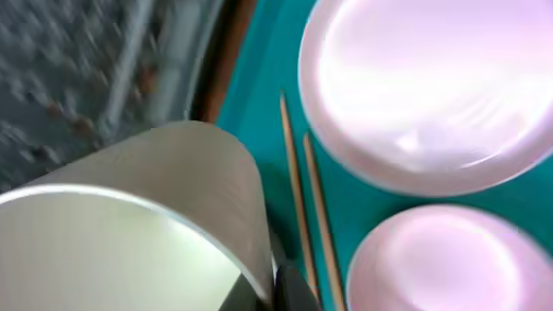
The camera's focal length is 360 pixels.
Is distance camera to the pink dish at (448,283) smaller than 50 centimeters? Return a boolean.
Answer: true
Need depth of the white plate at (448,64) from the camera. [cm]
Answer: 25.1 centimeters
Determine whether the grey metal bowl at (109,249) is located at a distance greater than 30 centimeters from the camera. Return a boolean.
Answer: false
